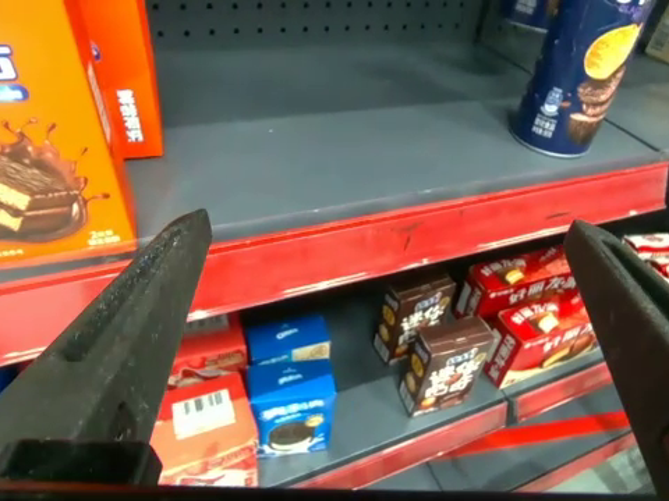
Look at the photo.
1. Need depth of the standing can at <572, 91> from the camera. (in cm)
roughly 33.9 cm
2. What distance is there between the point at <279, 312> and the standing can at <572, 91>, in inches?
roughly 16.0 in
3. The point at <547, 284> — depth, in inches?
roughly 28.0 in
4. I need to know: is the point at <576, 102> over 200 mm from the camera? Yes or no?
yes
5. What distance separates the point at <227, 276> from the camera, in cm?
roughly 27.0 cm
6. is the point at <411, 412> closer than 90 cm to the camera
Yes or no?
yes
